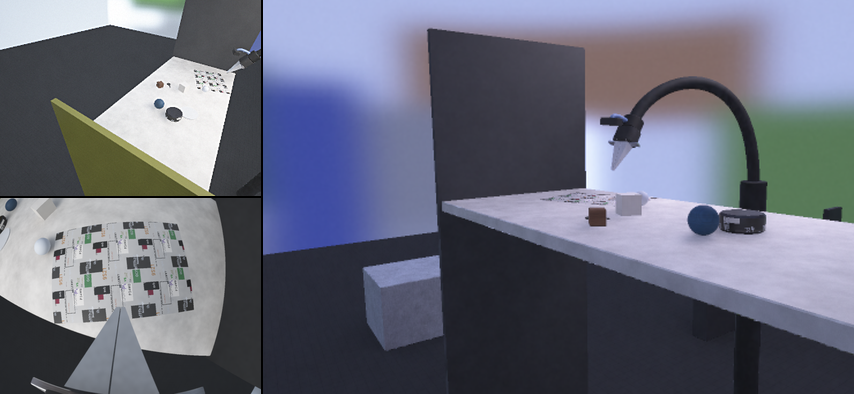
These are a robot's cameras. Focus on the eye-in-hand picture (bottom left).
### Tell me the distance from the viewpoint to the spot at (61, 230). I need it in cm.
21.9 cm

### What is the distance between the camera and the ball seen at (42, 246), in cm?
18.1 cm

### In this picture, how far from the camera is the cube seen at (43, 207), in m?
0.184 m

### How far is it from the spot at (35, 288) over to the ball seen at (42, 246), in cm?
9.6 cm

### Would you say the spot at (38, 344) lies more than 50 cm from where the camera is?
Yes

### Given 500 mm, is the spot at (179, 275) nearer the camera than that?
Yes

